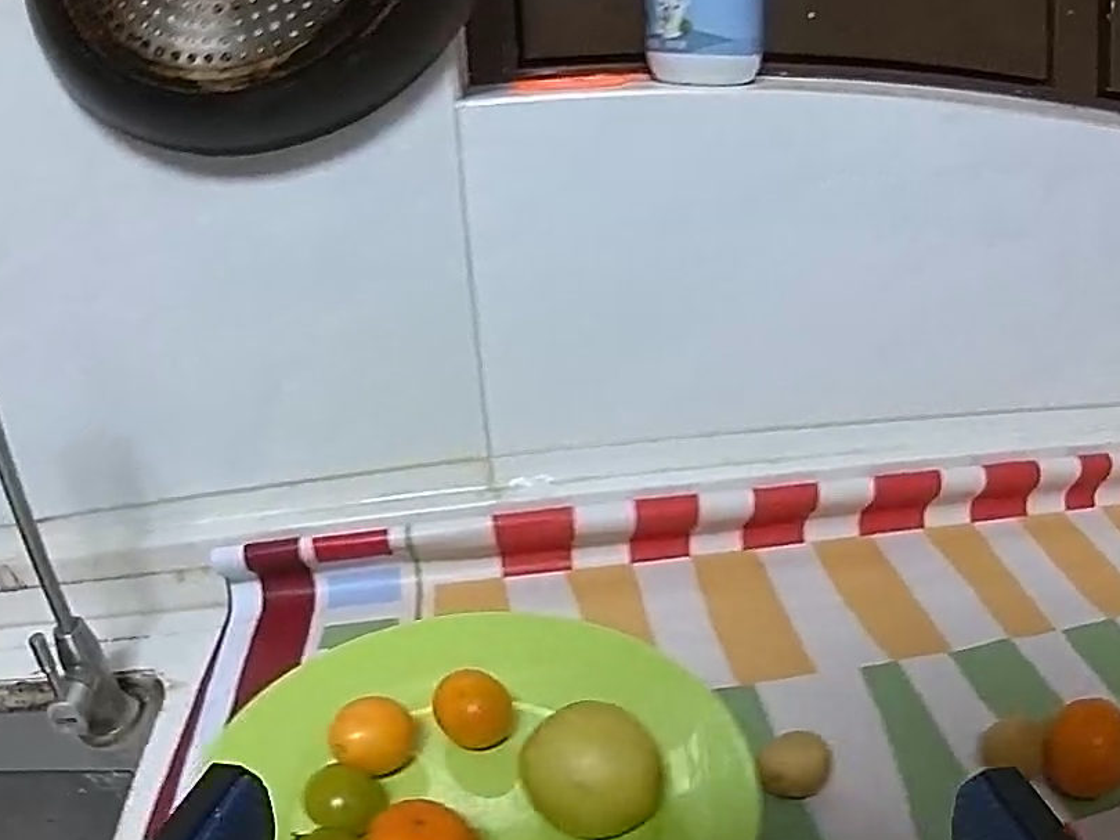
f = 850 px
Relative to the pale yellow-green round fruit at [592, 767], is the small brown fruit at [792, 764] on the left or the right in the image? Right.
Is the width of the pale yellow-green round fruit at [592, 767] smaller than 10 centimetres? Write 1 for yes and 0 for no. 1
